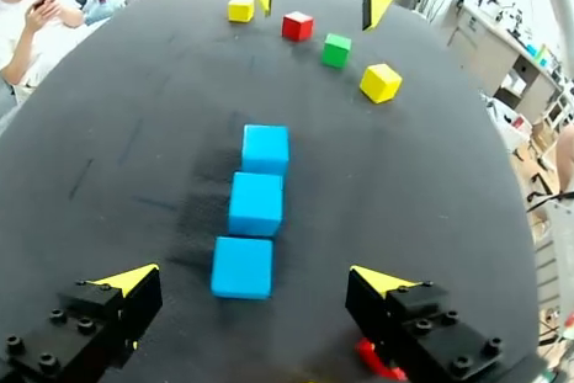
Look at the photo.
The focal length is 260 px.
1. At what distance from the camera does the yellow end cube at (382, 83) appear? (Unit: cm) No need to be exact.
23 cm.
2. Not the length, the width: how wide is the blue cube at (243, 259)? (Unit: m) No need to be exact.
0.03 m.
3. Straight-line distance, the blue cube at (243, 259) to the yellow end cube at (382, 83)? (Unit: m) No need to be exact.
0.22 m.
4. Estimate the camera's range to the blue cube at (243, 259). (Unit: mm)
132 mm.
